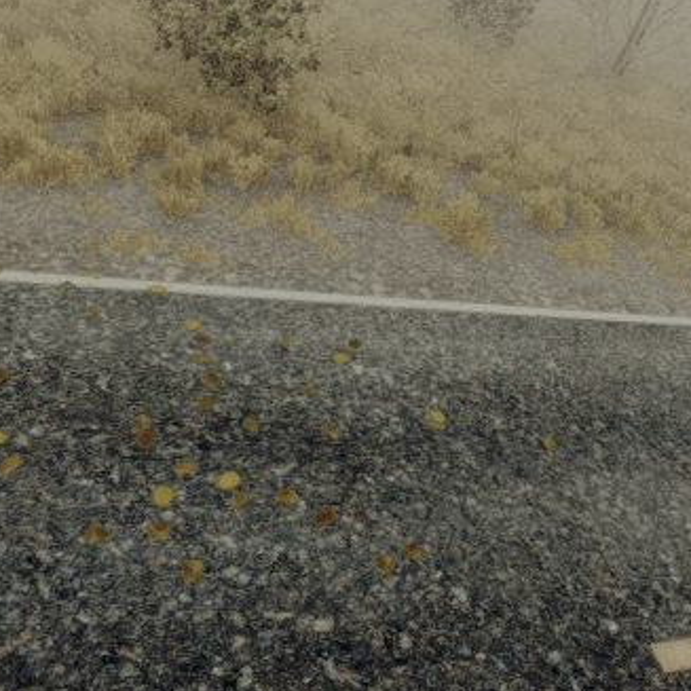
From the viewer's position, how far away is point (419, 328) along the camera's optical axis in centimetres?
617

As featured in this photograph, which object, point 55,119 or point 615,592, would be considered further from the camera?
point 55,119

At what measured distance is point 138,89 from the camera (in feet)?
31.7

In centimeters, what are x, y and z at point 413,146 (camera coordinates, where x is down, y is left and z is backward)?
(-298, -104, -1020)

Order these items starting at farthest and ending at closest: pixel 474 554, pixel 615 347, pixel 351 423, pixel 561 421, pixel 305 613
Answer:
pixel 615 347
pixel 561 421
pixel 351 423
pixel 474 554
pixel 305 613

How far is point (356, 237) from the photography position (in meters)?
7.57

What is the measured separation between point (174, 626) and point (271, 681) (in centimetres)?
57

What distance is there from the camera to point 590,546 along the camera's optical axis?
4497mm

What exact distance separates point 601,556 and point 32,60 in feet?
26.6

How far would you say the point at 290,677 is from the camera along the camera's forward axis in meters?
3.38

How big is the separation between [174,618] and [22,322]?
265cm

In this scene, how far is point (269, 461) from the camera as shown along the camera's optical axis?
4458 millimetres

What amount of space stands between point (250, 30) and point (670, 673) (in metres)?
8.19

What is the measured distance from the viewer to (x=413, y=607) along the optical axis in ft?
12.6

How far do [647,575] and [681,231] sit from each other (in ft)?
21.9

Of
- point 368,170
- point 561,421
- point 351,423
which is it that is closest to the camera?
point 351,423

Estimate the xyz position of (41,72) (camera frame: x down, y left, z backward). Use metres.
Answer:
(-3.40, 3.78, -8.72)

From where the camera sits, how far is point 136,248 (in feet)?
20.9

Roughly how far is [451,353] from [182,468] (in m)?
2.68

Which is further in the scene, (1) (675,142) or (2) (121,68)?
(1) (675,142)

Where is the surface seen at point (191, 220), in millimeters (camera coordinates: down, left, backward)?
(-1272, 1560, -7034)

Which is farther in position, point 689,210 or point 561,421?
point 689,210

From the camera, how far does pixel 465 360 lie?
5912mm
